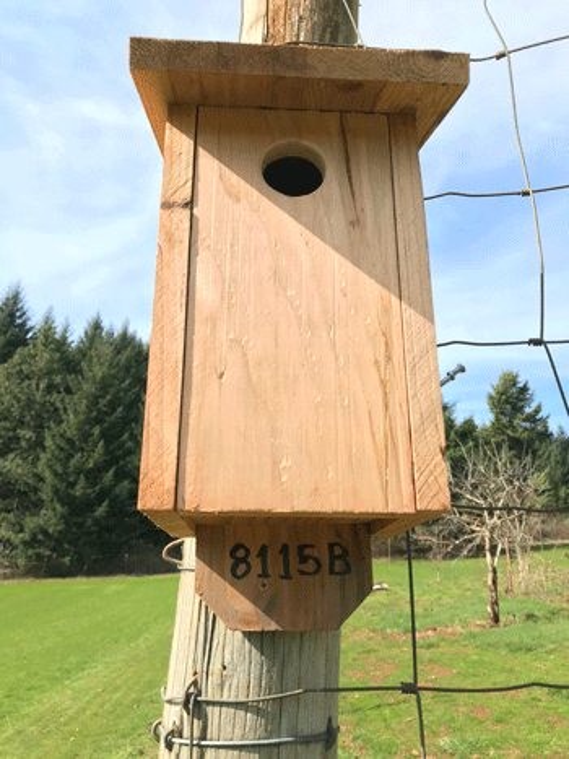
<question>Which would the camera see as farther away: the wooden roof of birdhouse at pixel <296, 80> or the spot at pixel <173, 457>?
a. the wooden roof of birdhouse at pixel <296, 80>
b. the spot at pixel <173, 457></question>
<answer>a.</answer>
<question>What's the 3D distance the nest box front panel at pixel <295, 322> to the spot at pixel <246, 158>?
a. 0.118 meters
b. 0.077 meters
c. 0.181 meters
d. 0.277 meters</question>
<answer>a.</answer>
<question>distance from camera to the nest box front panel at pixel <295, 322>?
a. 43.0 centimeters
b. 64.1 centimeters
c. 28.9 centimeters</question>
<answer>a.</answer>
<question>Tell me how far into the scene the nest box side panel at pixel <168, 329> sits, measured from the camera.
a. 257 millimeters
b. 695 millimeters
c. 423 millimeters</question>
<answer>c.</answer>
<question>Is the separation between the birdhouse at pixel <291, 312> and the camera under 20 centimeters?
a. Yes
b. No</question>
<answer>b.</answer>
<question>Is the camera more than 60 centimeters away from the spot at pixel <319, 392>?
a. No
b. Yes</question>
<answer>a.</answer>
